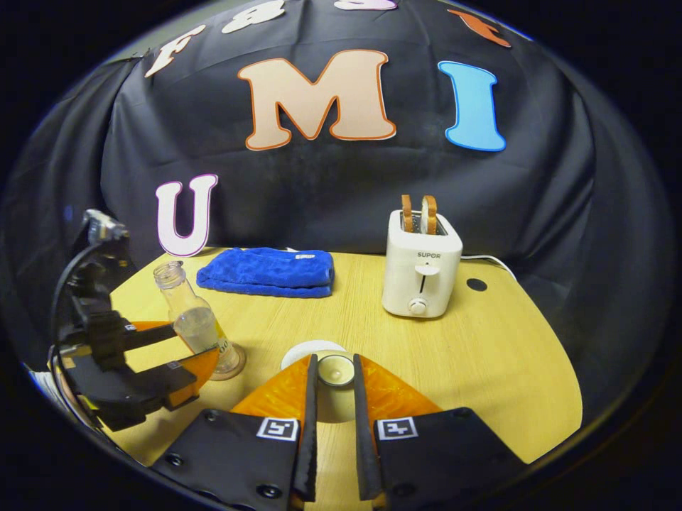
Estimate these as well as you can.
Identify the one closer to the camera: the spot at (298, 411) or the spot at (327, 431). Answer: The spot at (298, 411)
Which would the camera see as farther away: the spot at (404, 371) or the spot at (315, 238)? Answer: The spot at (315, 238)
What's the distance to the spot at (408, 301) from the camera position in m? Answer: 0.392 m
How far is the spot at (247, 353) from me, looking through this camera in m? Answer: 0.332 m
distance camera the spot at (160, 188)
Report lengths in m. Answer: 0.608 m
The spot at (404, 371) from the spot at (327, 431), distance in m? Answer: 0.155 m
